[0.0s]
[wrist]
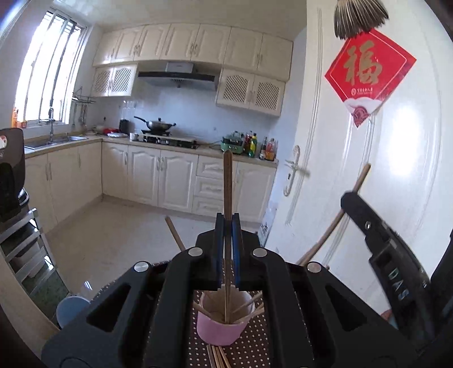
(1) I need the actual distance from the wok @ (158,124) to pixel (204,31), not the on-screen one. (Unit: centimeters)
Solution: 104
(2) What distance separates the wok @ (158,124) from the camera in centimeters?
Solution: 160
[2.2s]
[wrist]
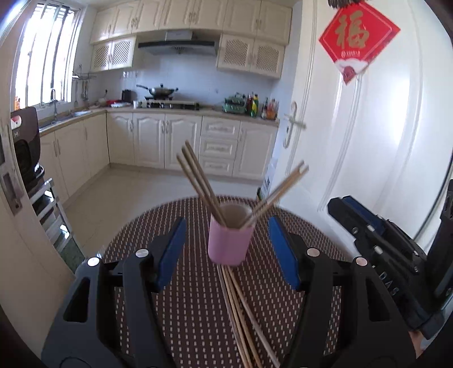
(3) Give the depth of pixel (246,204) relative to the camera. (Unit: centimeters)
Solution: 47
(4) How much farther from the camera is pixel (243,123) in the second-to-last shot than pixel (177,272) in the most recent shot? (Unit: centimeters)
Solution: 152
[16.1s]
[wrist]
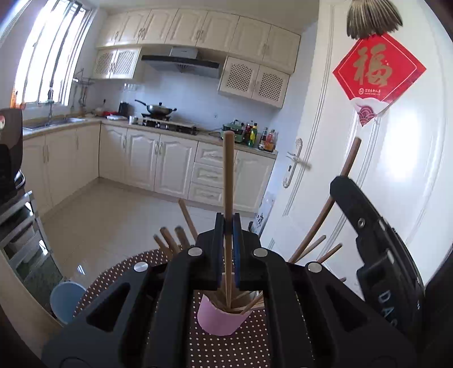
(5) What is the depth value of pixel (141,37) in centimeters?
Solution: 112
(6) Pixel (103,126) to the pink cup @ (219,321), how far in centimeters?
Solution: 178
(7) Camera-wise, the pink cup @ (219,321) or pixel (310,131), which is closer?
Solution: pink cup @ (219,321)
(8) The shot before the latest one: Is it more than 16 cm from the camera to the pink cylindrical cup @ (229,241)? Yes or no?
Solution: Yes.
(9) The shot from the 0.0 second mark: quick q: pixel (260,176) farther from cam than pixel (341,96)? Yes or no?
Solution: Yes.
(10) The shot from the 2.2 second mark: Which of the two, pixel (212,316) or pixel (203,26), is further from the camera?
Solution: pixel (203,26)
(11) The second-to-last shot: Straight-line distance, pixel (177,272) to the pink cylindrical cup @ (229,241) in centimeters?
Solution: 11
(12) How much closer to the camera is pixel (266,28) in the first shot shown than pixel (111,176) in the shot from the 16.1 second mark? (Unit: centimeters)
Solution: 30
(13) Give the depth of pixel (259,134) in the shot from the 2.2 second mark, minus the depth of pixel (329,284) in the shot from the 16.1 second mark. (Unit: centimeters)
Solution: 155
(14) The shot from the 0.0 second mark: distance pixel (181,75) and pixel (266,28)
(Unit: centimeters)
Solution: 93
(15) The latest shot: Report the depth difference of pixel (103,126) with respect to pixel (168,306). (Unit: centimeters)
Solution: 129
